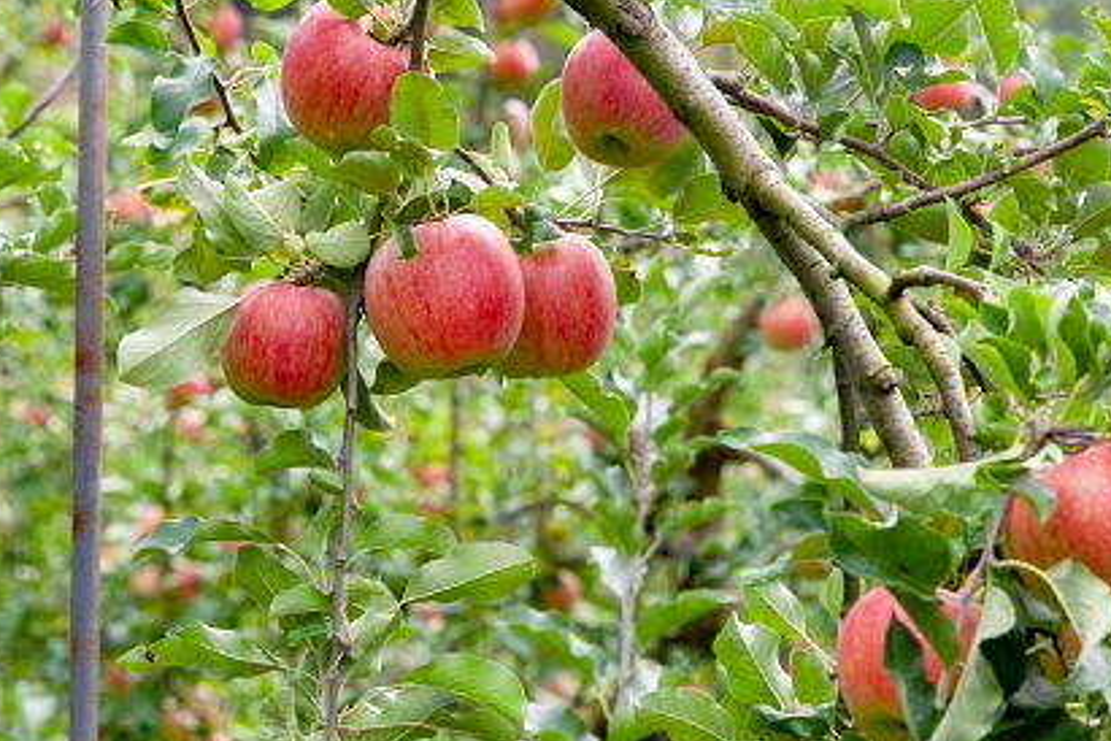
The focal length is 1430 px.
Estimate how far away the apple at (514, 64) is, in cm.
322.7
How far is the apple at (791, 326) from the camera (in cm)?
323.4
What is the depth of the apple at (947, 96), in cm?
245.7
